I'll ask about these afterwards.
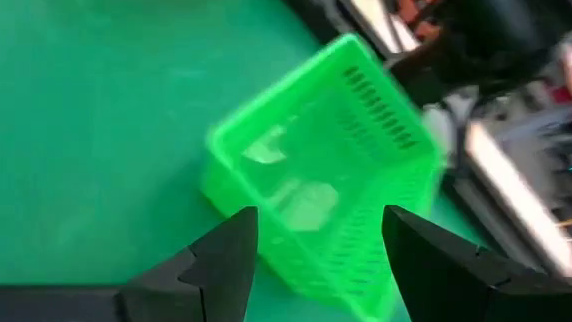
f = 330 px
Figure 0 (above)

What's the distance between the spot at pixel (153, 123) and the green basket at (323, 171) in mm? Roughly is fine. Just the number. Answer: 113
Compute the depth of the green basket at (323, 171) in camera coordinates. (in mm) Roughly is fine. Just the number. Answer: 223
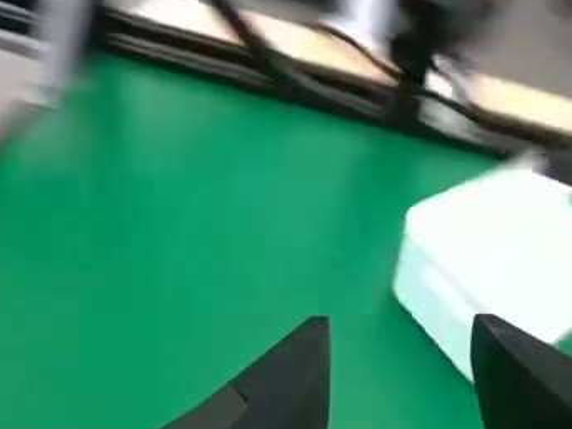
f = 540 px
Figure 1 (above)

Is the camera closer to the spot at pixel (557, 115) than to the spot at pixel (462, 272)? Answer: No.
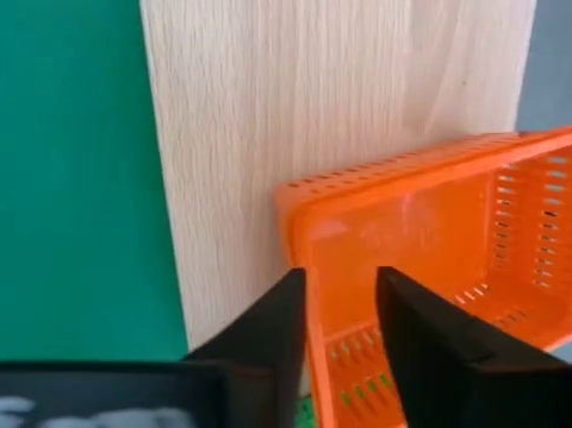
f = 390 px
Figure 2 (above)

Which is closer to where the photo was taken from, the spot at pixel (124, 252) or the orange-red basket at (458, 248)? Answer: orange-red basket at (458, 248)
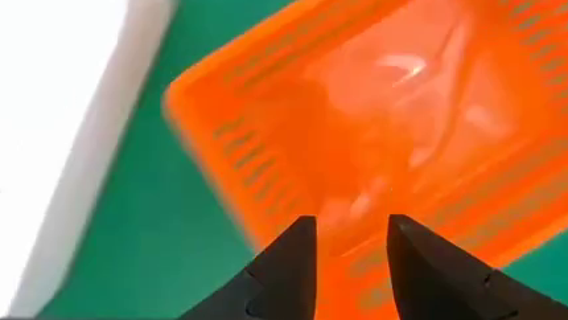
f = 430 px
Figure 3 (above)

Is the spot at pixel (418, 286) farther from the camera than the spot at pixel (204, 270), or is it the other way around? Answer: spot at pixel (204, 270)
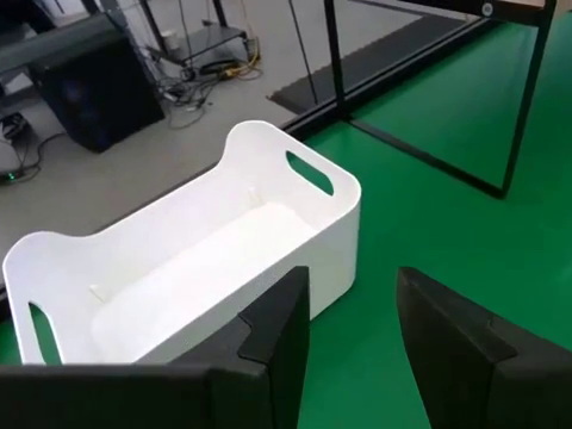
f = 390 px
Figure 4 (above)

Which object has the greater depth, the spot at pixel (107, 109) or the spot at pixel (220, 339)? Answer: spot at pixel (107, 109)
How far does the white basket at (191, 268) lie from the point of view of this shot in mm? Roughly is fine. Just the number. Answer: 312
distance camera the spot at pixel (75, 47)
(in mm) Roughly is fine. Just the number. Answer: 2178
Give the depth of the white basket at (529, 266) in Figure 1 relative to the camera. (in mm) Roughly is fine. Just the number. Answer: 372
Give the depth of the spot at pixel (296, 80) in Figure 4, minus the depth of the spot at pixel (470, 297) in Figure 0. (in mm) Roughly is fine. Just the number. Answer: 2465
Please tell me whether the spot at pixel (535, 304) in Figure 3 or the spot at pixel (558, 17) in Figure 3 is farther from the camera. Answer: spot at pixel (558, 17) in Figure 3
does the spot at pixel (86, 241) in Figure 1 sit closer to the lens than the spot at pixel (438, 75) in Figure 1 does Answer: Yes.
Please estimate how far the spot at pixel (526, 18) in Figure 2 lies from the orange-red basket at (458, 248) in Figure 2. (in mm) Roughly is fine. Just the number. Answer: 132
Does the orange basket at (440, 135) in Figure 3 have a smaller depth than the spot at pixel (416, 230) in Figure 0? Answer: No.
